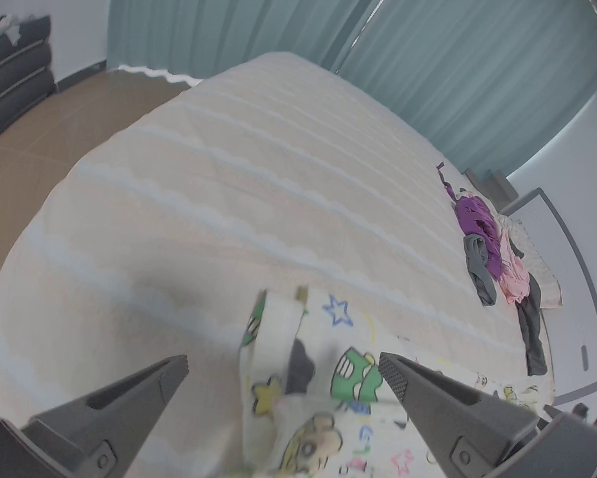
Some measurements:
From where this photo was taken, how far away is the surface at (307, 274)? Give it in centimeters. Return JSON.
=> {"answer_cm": 16.2}
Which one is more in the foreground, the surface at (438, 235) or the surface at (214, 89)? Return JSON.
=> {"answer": "surface at (214, 89)"}
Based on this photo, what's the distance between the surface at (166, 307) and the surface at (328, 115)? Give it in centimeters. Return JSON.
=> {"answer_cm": 45.0}
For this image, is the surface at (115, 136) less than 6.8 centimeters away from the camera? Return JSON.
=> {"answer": false}
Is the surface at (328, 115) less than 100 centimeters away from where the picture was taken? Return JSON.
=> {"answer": true}
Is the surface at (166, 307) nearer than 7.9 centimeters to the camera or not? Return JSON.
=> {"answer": false}
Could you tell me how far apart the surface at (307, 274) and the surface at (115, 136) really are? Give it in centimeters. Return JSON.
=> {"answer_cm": 24.0}
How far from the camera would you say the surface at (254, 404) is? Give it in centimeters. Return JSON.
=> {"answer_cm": 8.9}
